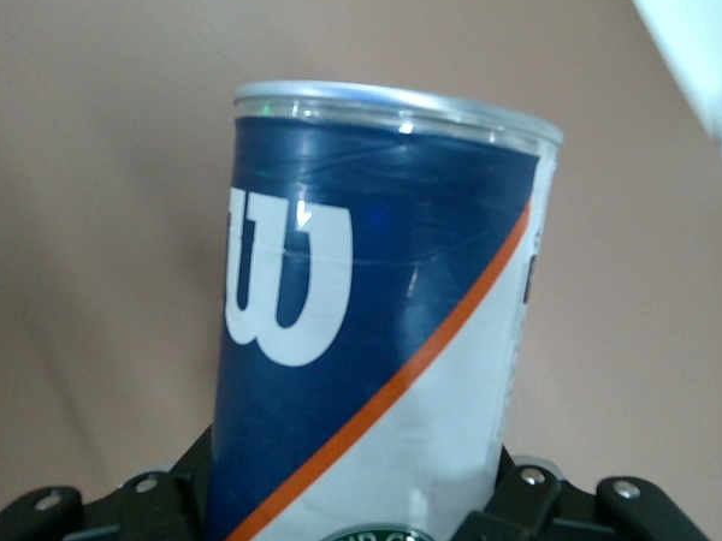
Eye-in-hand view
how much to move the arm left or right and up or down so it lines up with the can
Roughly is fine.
To aim the arm at the can, jog it 0 inches right and 2 inches up.

